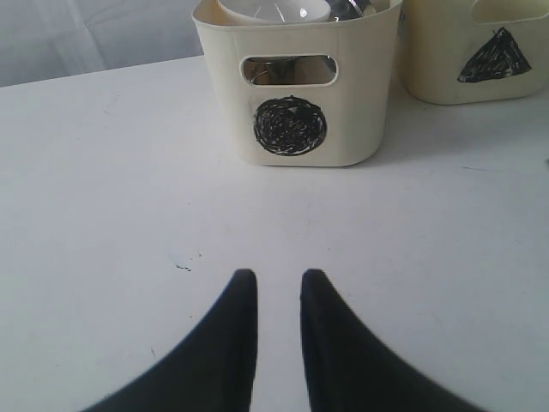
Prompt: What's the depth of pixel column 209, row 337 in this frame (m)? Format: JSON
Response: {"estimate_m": 0.081}

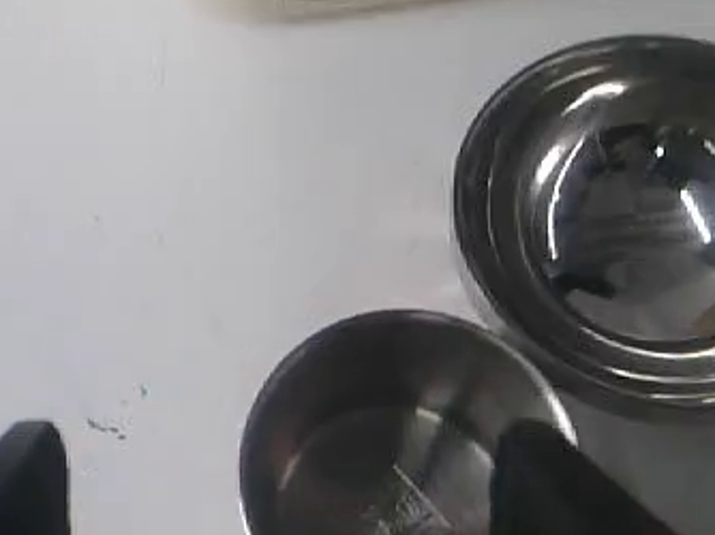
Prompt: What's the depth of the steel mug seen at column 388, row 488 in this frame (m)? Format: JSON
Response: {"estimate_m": 0.327}

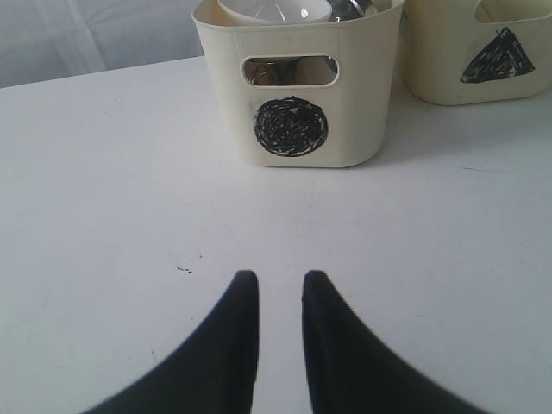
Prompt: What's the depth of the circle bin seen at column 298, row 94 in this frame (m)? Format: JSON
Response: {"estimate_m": 0.370}

